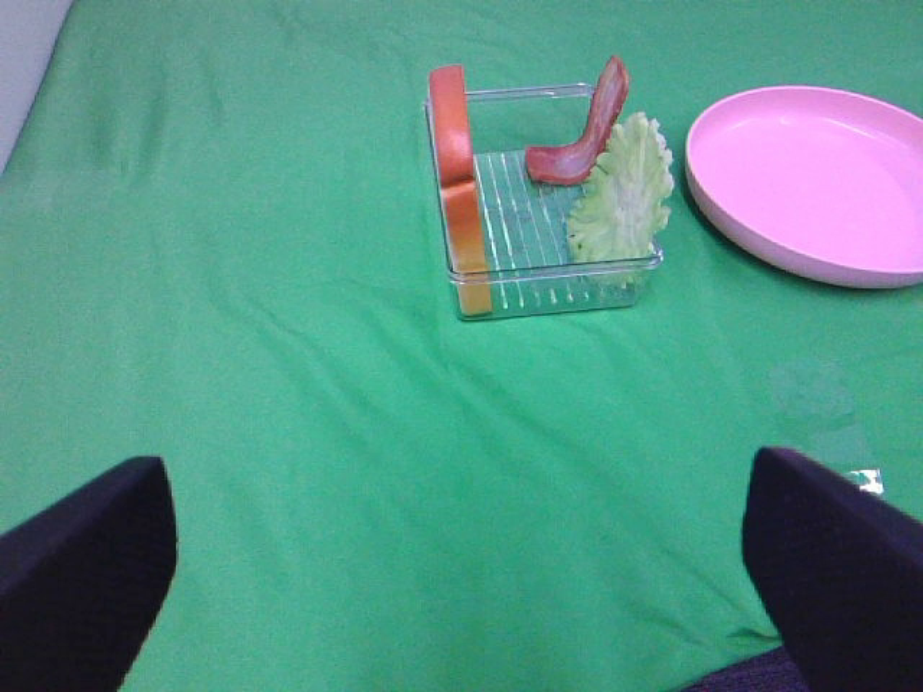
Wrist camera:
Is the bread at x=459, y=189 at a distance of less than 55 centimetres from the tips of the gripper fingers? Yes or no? yes
